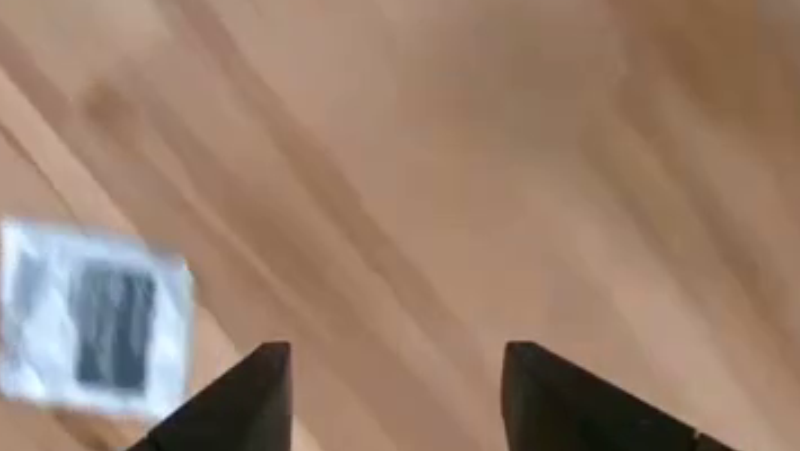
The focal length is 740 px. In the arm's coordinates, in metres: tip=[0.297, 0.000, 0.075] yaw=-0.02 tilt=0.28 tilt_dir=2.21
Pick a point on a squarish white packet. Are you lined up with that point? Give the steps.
Squarish white packet: at (93, 316)
Spot straight below the gripper: (431, 270)
Gap right in the image: about -0.093 m
Gap up in the image: about -0.016 m
Image right, in the arm's axes = (cos(yaw), sin(yaw)) = (cos(-0.02), sin(-0.02)) = (1.000, -0.020)
Image up, in the arm's axes = (-sin(yaw), cos(yaw)) = (0.020, 1.000)
Move = gap right * image right + gap up * image up = -0.093 * (1.000, -0.020) + (-0.016) * (0.020, 1.000) = (-0.093, -0.014) m
Target = tip + move = (0.297, 0.000) + (-0.093, -0.014) = (0.204, -0.014) m
Distance to move = sqrt((-0.093)^2 + (-0.014)^2) = 0.094 m
Lined up (within 0.02 m)? 0.094 >= 0.02, so no
